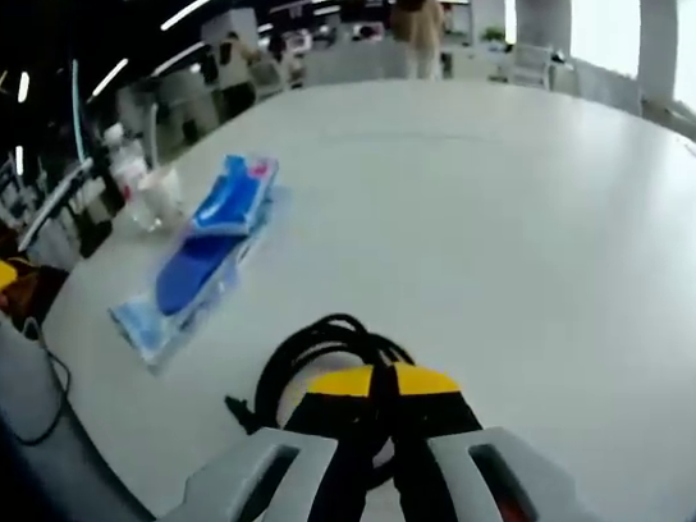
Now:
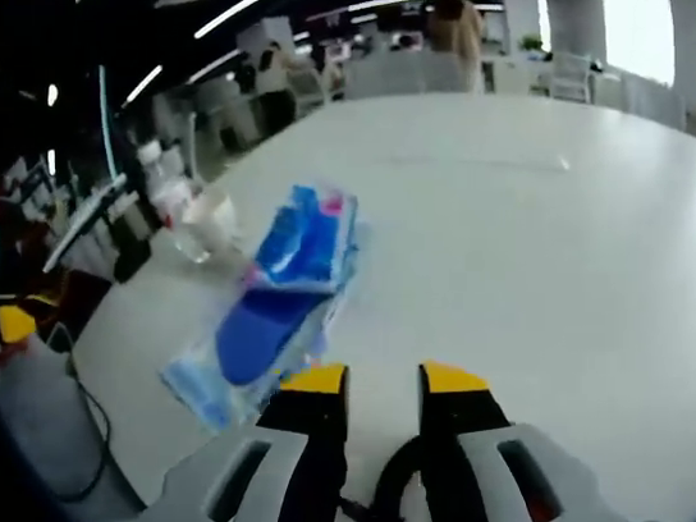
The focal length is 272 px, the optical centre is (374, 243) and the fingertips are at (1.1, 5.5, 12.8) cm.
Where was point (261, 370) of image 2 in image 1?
[187, 300]
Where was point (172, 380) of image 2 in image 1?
[119, 315]
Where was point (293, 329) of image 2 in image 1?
[214, 267]
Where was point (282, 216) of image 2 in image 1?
[217, 183]
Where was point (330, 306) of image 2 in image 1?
[244, 245]
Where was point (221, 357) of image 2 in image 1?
[158, 295]
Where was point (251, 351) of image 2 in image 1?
[181, 286]
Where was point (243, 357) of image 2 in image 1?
[174, 292]
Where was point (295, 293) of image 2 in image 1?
[217, 236]
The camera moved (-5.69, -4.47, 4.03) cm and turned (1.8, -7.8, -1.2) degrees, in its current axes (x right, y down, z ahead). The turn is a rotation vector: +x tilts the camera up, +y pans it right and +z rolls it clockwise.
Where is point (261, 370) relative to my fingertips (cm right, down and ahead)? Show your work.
Match in image 1: (187, 300)
Lens distortion: too large to triangulate
Depth by eye ≈ 18.5 cm
Right of the camera ≈ -8.9 cm
Down from the camera ≈ 10.0 cm
Offset = (right, down, depth) - fingertips = (-8.9, 10.0, 18.5) - (1.1, 5.5, 12.8) = (-10.0, 4.5, 5.7) cm
Would the fingertips close on that exact spot? no
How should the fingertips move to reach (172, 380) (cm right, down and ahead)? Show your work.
Match in image 1: (119, 315)
Lens distortion: too large to triangulate
Depth by eye ≈ 16.0 cm
Right of the camera ≈ -17.2 cm
Down from the camera ≈ 11.6 cm
Offset = (right, down, depth) - fingertips = (-17.2, 11.6, 16.0) - (1.1, 5.5, 12.8) = (-18.3, 6.1, 3.2) cm
Would the fingertips close on that exact spot? no
